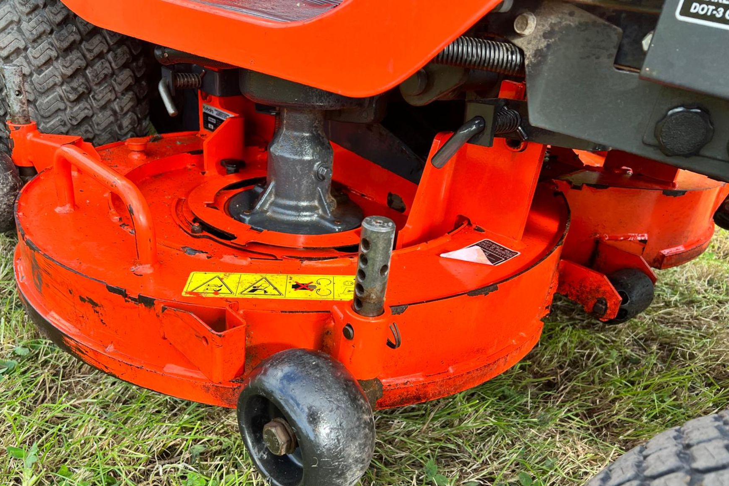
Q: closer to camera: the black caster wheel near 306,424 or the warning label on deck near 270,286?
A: The black caster wheel, by the look of it.
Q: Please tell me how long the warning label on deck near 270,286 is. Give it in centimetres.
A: Probably 15.5cm.
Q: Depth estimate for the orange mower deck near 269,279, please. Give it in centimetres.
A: I'd estimate 97.7cm.
